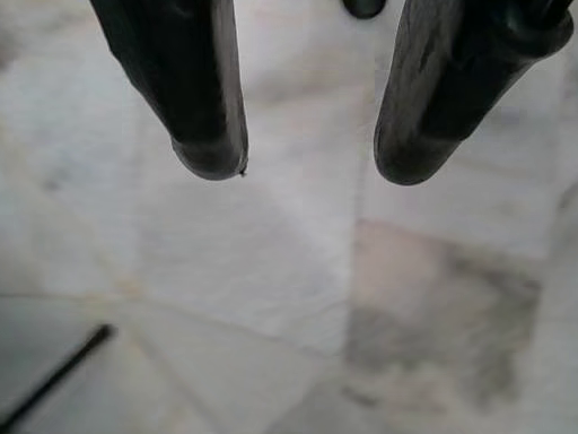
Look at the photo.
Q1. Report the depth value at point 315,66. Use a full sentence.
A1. Point 315,66 is at a depth of 23.6 inches.

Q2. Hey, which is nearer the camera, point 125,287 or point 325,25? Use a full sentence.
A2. Point 125,287 and point 325,25 differ in depth, and the closer of them is point 325,25.

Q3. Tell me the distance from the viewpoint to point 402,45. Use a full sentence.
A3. The estimated depth of point 402,45 from the camera is 3.5 inches.

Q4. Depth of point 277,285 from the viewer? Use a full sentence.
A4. The range from the camera to point 277,285 is 26.2 inches.

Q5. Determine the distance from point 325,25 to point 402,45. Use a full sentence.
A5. Going straight from point 325,25 to point 402,45 covers 21.5 inches.

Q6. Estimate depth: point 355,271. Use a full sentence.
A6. In camera coordinates, point 355,271 has a depth of 25.9 inches.

